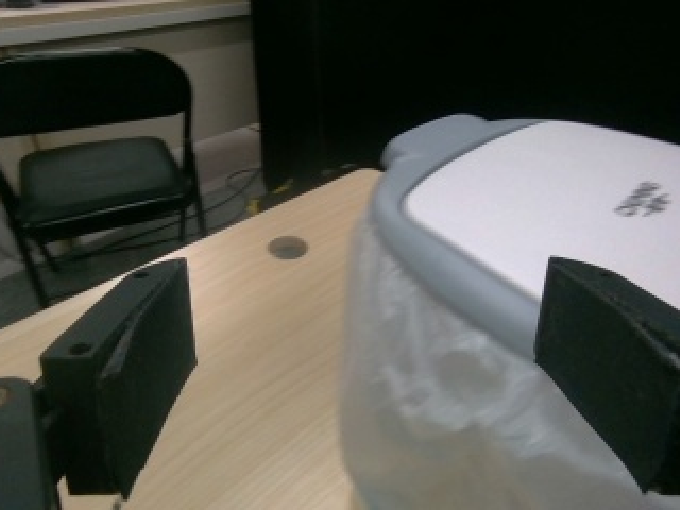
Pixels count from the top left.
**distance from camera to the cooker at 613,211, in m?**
Maybe 0.19 m.

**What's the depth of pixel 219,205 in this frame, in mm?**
It's 1948 mm away.

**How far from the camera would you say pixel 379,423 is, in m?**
Maybe 0.18 m.

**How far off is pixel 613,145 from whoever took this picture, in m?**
It's 0.24 m away.

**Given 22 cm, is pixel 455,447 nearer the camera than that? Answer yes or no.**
Yes

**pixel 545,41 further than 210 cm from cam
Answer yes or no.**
No

